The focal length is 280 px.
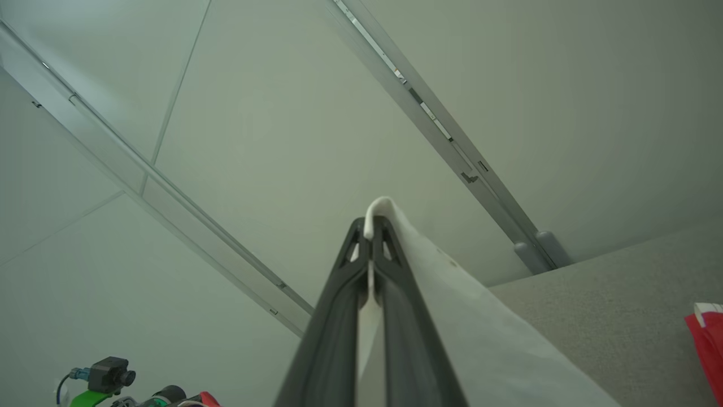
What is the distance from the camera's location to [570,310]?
0.333 metres

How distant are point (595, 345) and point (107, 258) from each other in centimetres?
124.1

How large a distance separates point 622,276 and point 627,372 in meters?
0.114

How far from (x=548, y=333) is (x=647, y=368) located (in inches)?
3.78

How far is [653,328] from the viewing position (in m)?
0.261

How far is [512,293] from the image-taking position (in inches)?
16.11

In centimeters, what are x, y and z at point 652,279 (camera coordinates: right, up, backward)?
(32.1, -8.7, -29.3)

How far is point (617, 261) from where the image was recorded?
336 mm

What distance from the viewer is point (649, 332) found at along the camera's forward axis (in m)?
0.260

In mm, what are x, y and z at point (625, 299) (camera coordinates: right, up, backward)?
(294, -109, -298)

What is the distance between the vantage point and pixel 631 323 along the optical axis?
27.8cm

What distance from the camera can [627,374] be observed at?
0.818ft

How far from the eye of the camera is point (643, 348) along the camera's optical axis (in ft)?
0.838

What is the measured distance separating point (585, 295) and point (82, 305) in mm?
1323

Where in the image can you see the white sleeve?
(452,316)
